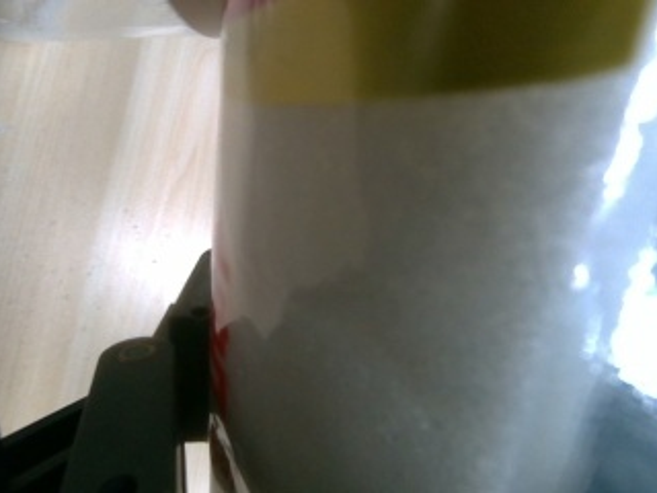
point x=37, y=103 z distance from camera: 15.9 centimeters
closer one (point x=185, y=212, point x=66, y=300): point x=66, y=300
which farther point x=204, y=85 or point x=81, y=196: point x=204, y=85
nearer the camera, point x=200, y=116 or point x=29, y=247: point x=29, y=247
